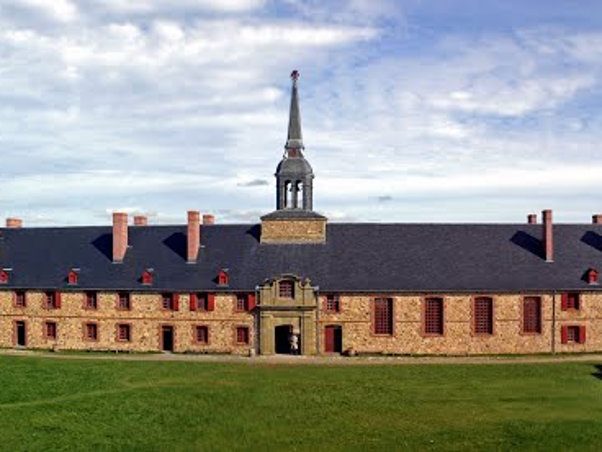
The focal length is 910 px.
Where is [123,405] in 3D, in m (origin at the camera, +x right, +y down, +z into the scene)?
(-5.85, 5.92, 30.21)

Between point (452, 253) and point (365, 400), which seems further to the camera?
point (452, 253)

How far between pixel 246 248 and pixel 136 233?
7.42 m

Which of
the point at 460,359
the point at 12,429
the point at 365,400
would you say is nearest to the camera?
the point at 12,429

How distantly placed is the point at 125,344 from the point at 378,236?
14758mm

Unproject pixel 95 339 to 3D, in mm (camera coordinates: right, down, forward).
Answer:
(-10819, 6001, 48278)

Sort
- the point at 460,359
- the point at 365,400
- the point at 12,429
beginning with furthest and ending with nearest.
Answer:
the point at 460,359 > the point at 365,400 > the point at 12,429

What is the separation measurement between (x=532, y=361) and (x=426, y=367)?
18.8 ft

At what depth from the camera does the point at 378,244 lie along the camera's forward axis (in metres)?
49.4

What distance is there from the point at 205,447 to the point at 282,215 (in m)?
26.2

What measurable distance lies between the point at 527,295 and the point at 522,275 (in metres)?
1.35

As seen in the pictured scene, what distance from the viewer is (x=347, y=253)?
159 feet

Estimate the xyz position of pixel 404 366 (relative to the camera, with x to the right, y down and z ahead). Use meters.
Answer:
(4.70, 6.32, 41.08)

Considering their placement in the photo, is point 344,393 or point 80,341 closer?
point 344,393

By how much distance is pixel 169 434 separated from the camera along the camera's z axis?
25501mm

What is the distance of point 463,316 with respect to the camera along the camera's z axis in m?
45.3

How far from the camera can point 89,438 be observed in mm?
25083

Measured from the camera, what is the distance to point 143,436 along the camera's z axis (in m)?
25.3

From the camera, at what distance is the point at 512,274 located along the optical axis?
154 feet

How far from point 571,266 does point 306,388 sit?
20.4 metres

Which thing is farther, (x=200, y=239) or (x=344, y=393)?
(x=200, y=239)

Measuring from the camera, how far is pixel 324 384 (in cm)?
3477

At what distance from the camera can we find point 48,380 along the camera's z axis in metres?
36.1
